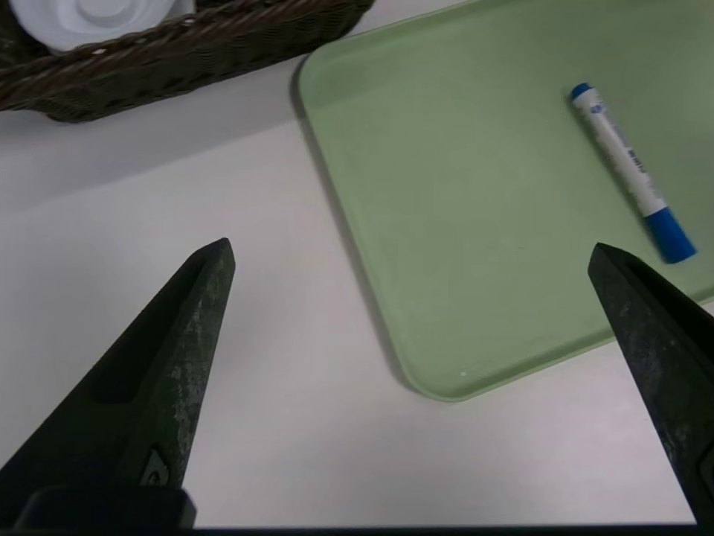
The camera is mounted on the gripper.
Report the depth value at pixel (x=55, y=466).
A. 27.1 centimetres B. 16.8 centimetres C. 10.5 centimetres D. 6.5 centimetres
D
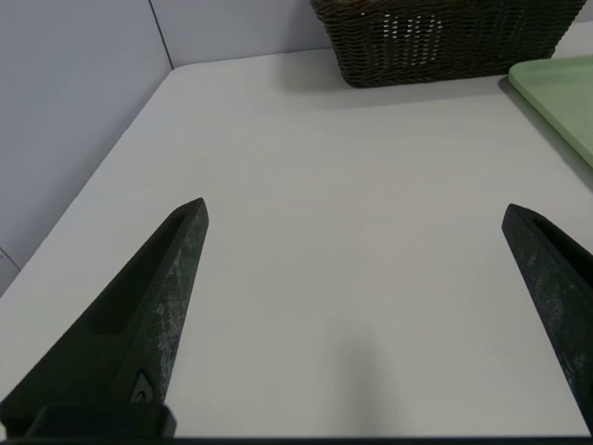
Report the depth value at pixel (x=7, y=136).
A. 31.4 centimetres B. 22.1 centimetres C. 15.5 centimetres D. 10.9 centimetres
A
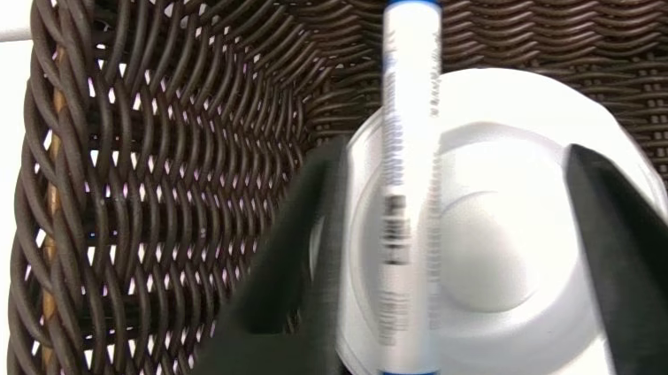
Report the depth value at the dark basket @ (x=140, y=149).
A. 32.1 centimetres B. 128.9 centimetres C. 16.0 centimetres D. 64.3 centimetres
C
